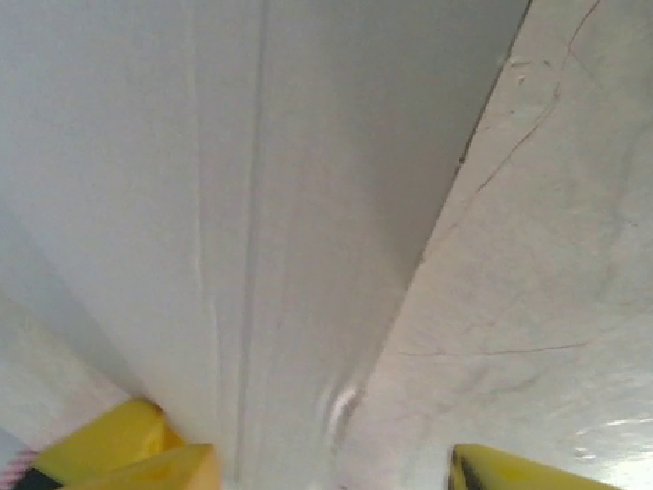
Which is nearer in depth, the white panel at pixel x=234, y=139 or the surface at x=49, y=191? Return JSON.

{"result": "white panel at pixel x=234, y=139"}

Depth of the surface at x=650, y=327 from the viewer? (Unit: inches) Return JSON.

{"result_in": 5.5}

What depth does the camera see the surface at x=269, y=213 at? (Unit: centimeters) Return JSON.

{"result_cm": 16.8}

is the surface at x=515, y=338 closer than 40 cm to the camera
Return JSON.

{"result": true}

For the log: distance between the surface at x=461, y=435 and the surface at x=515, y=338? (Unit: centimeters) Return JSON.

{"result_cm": 6.2}

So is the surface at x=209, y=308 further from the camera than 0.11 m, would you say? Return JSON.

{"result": true}

